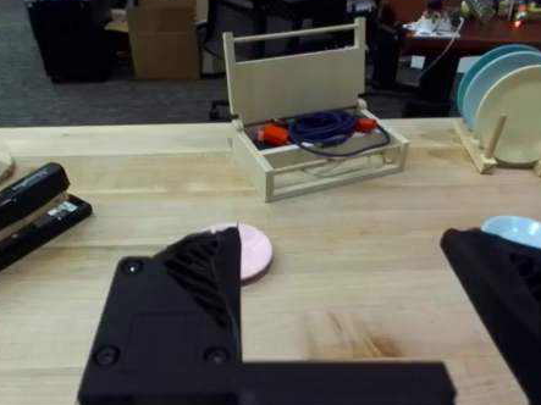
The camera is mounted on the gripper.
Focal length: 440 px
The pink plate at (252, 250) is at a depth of 42cm.
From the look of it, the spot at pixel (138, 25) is 284cm from the camera.
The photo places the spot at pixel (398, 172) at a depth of 56cm.
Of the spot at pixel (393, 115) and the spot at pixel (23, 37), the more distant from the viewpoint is the spot at pixel (23, 37).
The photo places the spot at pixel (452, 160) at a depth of 58cm.
